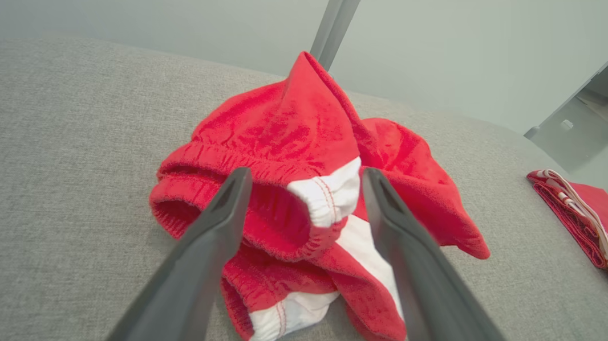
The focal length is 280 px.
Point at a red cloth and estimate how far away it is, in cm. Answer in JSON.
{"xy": [286, 129], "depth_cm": 14.8}
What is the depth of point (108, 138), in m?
0.201
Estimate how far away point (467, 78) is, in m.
0.837
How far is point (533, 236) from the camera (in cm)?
29.5
